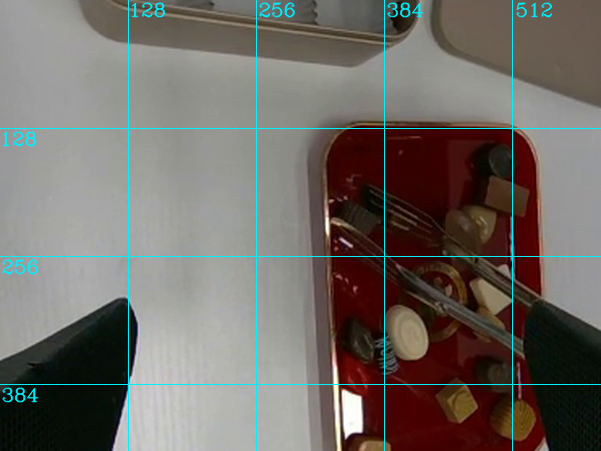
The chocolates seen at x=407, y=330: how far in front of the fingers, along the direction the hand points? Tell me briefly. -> The chocolates seen at x=407, y=330: 14.0 centimetres.
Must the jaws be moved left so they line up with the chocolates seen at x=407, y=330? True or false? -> False.
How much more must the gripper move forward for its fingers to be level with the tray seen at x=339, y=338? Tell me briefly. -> Still 13.2 centimetres.
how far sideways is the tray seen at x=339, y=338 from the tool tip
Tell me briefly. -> Something like 0.2 centimetres to the right.
